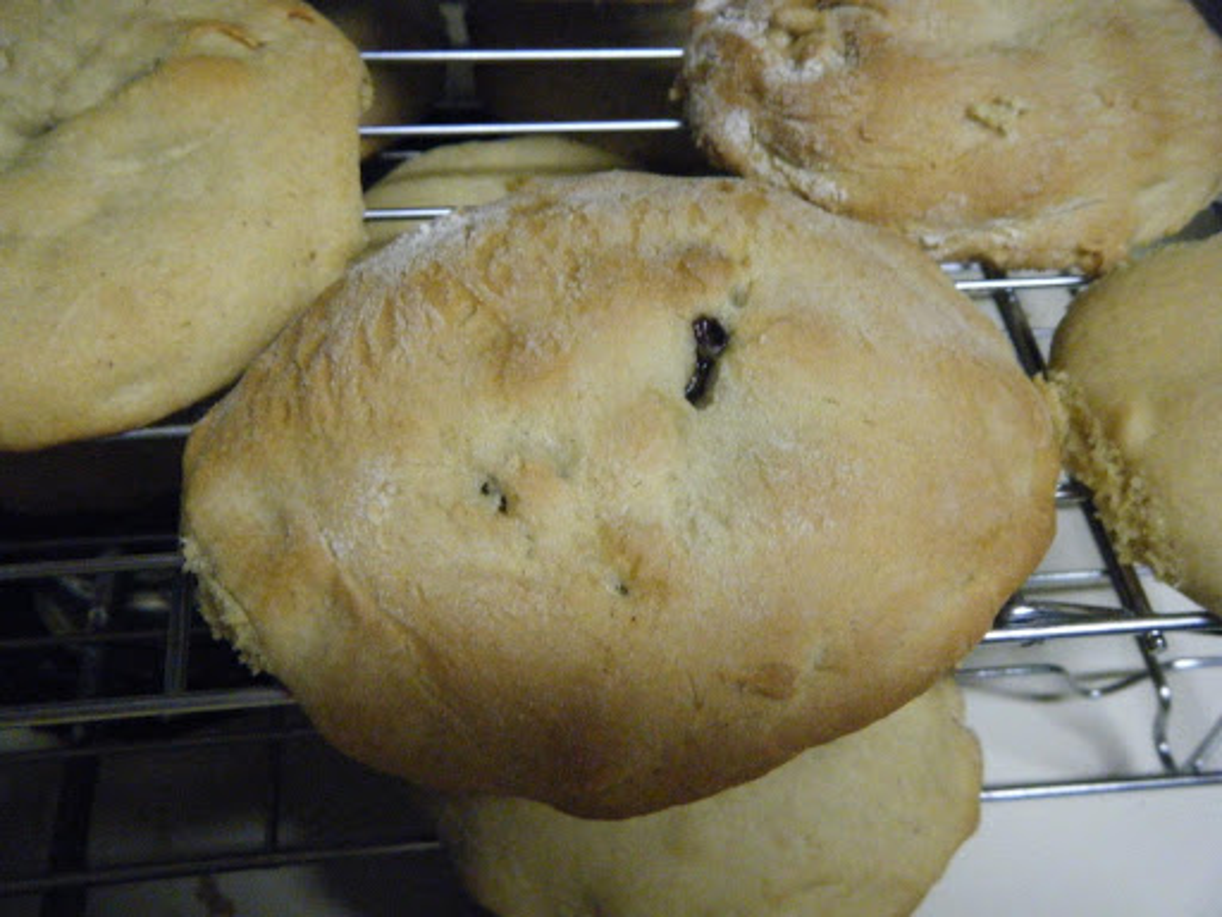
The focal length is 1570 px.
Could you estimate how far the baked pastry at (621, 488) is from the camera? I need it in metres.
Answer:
0.204 metres
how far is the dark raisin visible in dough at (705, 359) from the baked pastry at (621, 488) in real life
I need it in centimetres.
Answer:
2.4 centimetres
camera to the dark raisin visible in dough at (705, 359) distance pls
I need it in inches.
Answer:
8.5 inches
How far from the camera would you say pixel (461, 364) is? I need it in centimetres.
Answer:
21.0 centimetres
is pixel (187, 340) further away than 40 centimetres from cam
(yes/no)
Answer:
no
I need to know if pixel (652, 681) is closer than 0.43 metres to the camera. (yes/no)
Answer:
yes
